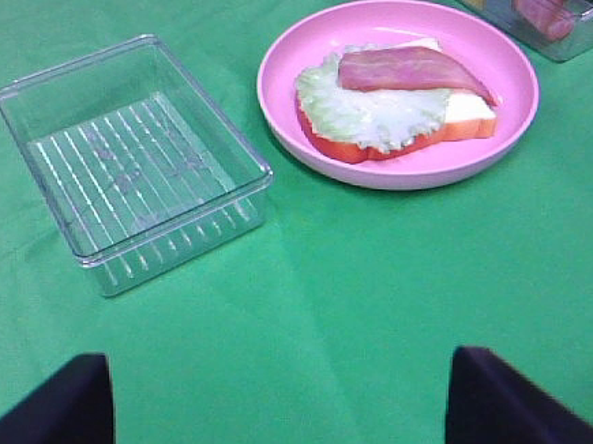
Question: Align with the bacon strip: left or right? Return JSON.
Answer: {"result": "right"}

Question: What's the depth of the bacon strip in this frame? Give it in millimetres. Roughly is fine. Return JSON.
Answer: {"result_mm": 520}

